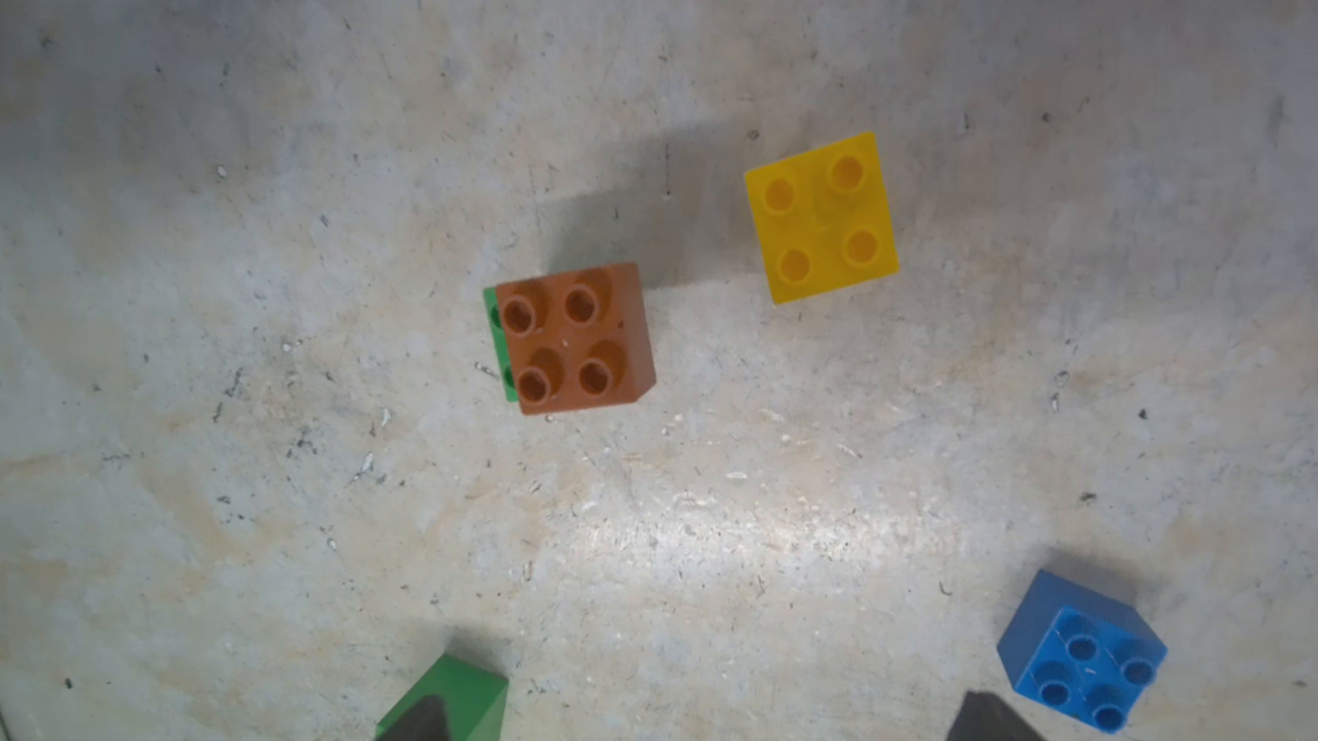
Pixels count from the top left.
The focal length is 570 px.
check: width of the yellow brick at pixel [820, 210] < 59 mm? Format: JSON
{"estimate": true}
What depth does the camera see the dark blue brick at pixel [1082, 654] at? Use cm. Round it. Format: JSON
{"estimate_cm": 17}
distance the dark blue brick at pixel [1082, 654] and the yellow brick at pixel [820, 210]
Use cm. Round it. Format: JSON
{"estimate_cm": 14}
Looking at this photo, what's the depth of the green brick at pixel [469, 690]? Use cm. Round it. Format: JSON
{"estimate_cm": 23}
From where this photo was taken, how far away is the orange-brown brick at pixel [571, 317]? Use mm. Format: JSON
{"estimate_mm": 135}
